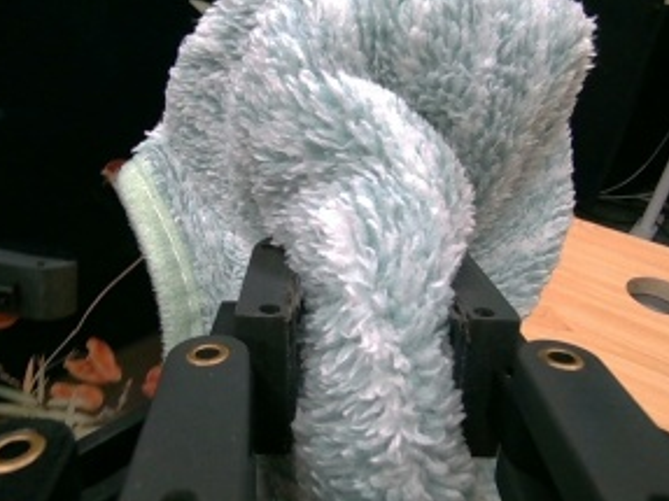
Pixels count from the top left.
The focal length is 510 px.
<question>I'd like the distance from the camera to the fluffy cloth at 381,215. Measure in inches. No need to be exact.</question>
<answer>3 inches</answer>
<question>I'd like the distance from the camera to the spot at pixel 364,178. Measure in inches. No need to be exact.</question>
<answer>3 inches</answer>
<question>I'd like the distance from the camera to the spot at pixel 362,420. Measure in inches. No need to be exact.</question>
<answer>3 inches</answer>
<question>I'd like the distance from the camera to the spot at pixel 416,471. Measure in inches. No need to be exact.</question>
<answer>3 inches</answer>
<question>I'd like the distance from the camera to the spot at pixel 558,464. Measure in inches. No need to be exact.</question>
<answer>2 inches</answer>
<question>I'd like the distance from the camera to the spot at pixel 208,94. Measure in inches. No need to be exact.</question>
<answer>4 inches</answer>
